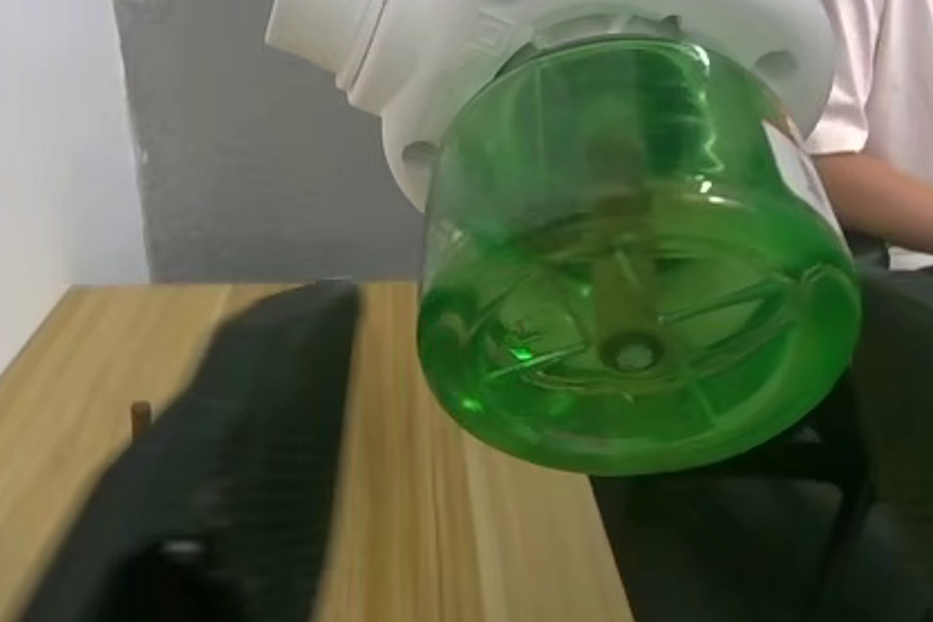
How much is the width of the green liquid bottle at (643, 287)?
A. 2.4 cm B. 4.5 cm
B
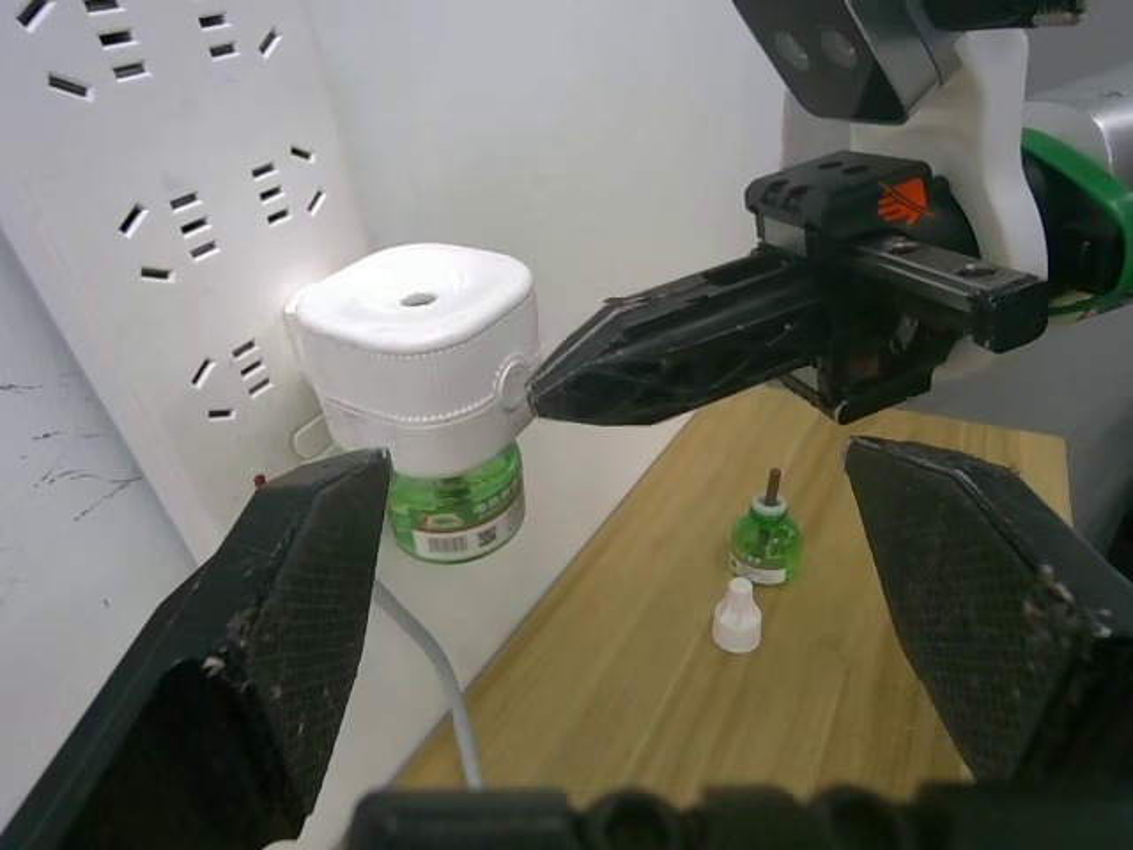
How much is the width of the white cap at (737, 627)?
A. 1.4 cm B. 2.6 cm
B
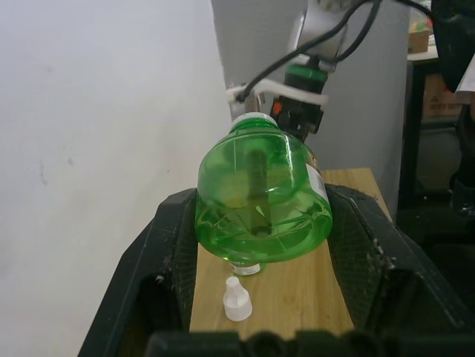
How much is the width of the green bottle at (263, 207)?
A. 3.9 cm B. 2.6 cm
A
